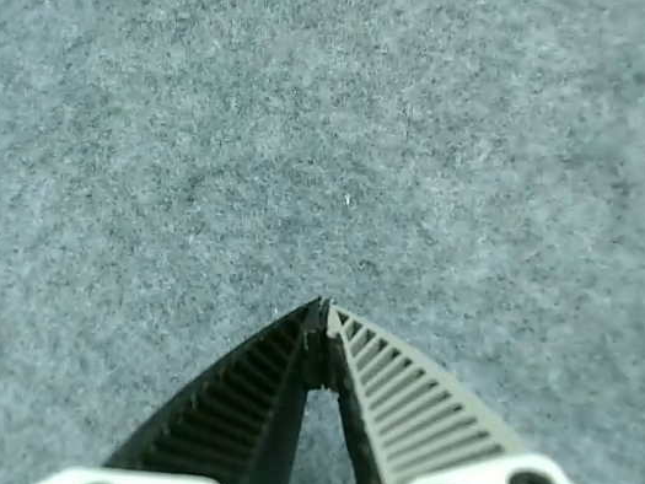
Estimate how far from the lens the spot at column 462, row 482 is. 2.9 in or so.
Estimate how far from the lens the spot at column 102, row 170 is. 6.8 in or so.
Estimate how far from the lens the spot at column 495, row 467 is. 3.0 in or so.
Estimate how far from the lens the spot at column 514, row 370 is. 5.1 in or so.
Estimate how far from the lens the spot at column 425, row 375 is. 3.9 in or so.
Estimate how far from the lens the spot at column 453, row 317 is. 5.3 in or so.
